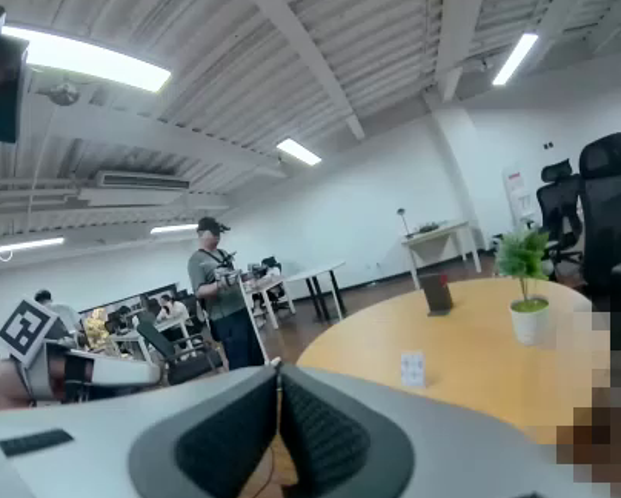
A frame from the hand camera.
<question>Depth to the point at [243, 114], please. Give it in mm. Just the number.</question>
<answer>2660</answer>
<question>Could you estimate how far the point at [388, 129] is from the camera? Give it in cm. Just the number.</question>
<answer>398.7</answer>
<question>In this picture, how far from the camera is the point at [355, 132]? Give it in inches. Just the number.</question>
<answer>149.4</answer>
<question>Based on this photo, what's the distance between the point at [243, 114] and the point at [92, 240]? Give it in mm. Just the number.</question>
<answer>3838</answer>
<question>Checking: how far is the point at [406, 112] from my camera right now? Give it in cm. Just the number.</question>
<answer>382.4</answer>
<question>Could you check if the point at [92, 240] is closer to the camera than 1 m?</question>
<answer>no</answer>
